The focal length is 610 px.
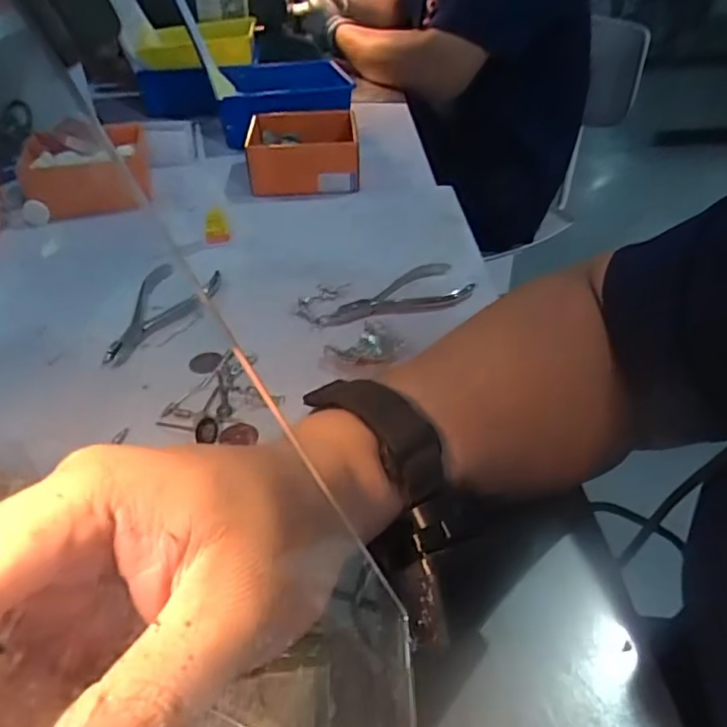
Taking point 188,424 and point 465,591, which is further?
point 188,424

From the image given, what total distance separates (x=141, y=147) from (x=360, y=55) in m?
0.52

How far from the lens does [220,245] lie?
56.3 cm

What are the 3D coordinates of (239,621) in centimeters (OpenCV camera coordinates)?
(-3.0, 6.4, 15.0)

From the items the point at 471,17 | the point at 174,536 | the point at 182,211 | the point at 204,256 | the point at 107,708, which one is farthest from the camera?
the point at 471,17

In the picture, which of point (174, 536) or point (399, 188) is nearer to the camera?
point (174, 536)

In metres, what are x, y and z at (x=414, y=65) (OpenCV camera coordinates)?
(0.083, -0.479, 0.981)

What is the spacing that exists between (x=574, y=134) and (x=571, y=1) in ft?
0.82

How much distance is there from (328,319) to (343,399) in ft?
0.74

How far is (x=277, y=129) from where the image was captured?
74.9 centimetres

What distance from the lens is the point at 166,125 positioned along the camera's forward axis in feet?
2.46

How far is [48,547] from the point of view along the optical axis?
0.454 feet

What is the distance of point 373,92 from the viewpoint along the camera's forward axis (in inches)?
40.45

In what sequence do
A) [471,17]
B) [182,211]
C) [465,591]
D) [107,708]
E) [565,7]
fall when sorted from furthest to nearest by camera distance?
[565,7]
[471,17]
[182,211]
[465,591]
[107,708]

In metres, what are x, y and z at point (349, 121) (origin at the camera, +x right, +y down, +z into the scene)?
(-0.017, -0.295, 0.742)

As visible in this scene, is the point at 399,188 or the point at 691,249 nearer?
the point at 691,249

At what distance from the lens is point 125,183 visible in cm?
62.3

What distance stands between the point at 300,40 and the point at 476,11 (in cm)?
31.8

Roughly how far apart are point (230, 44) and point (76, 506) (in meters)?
0.89

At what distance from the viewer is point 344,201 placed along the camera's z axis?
2.118ft

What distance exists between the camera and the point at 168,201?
2.122 feet

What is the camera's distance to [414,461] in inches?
9.07

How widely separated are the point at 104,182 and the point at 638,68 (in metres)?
1.07
